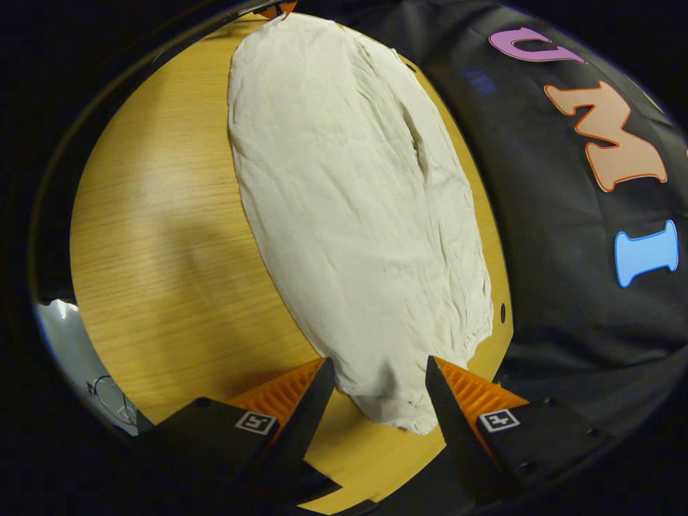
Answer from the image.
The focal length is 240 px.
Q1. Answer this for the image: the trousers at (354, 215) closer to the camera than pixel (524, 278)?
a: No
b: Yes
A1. b

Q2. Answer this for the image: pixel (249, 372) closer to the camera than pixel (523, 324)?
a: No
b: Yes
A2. b

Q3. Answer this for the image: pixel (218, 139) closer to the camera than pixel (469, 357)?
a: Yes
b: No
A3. a

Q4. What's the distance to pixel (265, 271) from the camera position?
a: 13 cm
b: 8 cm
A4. a

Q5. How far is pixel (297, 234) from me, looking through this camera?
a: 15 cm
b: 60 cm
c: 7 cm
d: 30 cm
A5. a

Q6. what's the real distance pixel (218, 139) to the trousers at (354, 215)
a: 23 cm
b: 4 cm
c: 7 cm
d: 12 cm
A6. d

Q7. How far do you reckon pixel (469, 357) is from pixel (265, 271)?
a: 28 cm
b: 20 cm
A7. a

